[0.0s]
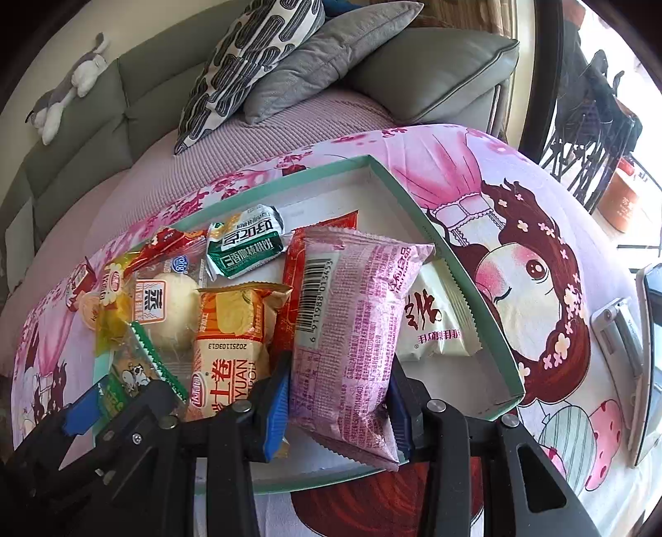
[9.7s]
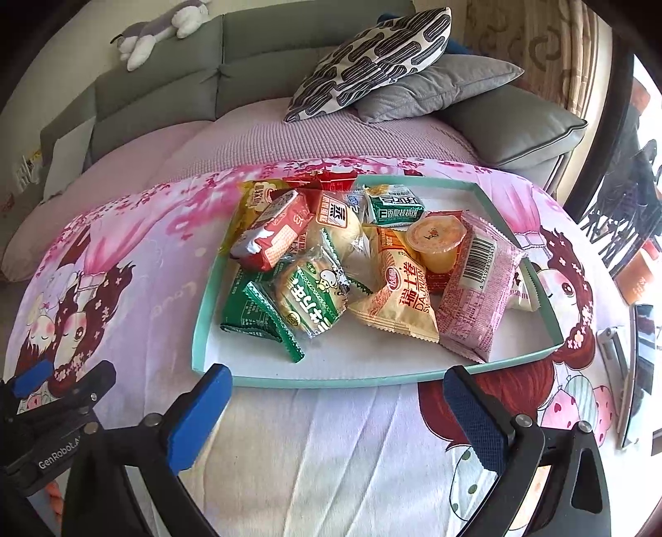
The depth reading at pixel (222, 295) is 208 mm.
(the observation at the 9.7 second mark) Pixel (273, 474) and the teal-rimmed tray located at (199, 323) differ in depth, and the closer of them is pixel (273, 474).
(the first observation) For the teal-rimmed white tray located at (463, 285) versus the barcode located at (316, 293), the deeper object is the teal-rimmed white tray.
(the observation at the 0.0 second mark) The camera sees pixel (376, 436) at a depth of 86 mm.
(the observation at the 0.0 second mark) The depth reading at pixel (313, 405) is 94 mm.
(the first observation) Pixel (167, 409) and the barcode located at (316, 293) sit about 99 mm from each other.
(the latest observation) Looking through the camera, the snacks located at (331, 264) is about 177 mm away.
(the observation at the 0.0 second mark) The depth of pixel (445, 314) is 128 mm.
